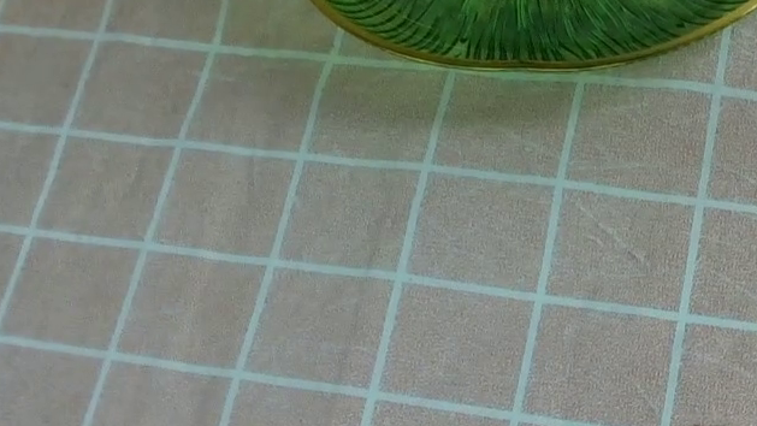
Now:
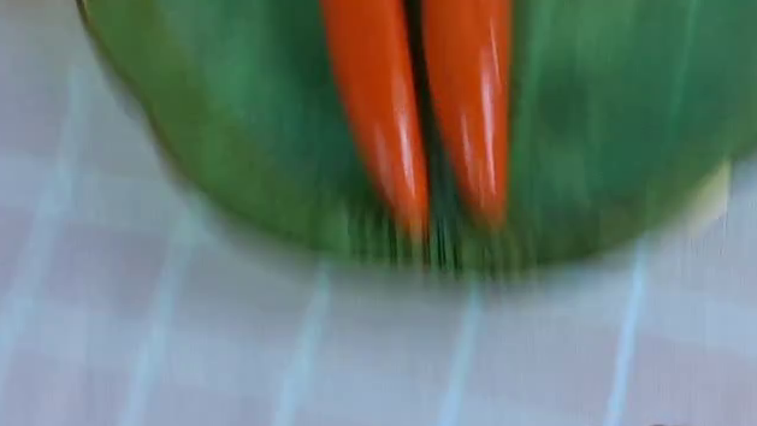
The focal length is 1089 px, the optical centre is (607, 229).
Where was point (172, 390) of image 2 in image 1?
[326, 205]
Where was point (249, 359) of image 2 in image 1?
[389, 175]
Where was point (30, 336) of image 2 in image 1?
[205, 170]
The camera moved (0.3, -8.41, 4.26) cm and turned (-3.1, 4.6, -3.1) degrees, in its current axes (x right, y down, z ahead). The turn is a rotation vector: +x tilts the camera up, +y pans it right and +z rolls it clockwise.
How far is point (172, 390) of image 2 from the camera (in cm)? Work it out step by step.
In image 1: (326, 205)
Lens distortion: small
Corrected for the turn = (326, 205) rotated by (3.1, -4.6, 3.1) degrees = (233, 127)
Shift in y = 127 - 390 = -263 px
Pixels from centre = 127 - 229 = -102 px
Depth = (focal length × move down - pixels from centre × move ahead) / shift = (1089 × (-8.41) - (-102) × 4.26) / (-263) = (-9158.49 - (-434.52)) / (-263) = -8723.97 / (-263) = 33.2 cm
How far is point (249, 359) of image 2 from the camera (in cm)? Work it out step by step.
In image 1: (389, 175)
Lens distortion: small
Corrected for the turn = (389, 175) rotated by (3.1, -4.6, 3.1) degrees = (300, 100)
Shift in y = 100 - 359 = -259 px
Pixels from centre = 100 - 229 = -129 px
Depth = (focal length × move down - pixels from centre × move ahead) / shift = (1089 × (-8.41) - (-129) × 4.26) / (-259) = (-9158.49 - (-549.54)) / (-259) = -8608.95 / (-259) = 33.2 cm
